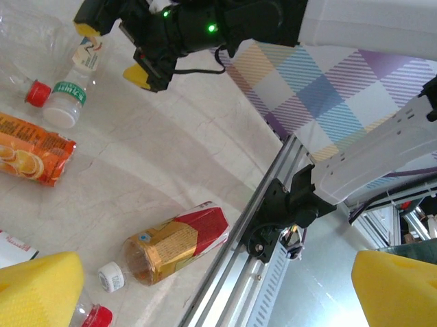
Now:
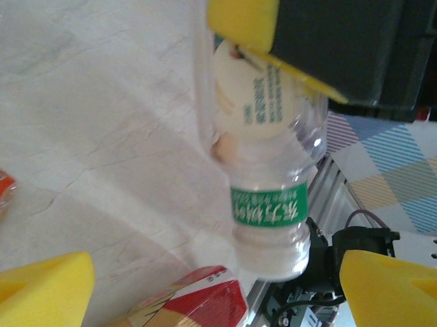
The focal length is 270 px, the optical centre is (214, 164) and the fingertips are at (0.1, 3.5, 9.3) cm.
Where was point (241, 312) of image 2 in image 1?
[224, 227]
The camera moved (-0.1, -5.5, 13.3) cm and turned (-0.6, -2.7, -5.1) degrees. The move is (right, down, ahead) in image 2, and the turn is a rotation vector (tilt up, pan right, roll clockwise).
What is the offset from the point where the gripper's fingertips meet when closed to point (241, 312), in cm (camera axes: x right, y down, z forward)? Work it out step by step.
Match in image 1: (224, 227)
Lens distortion: small
Without the rotation = (224, 227) rotated by (0.6, 2.7, 5.1) degrees = (231, 225)
Shift in y = 225 - 312 = -87 px
Pixels from centre = 225 - 164 = 61 px
Depth = (focal length * move down - pixels from centre * move ahead) / shift = (270 * (-5.5) - 61 * 13.3) / (-87) = (-1485 - 811.3) / (-87) = -2296.3 / (-87) = 26.4 cm
Right of the camera: about 2.6 cm
Down from the camera: about 14.7 cm
From the fingertips = (right, down, depth) - fingertips = (2.6, 14.7, 26.4) - (0.1, 3.5, 9.3) = (2.5, 11.2, 17.1) cm
Is that point where the fingertips would close? no
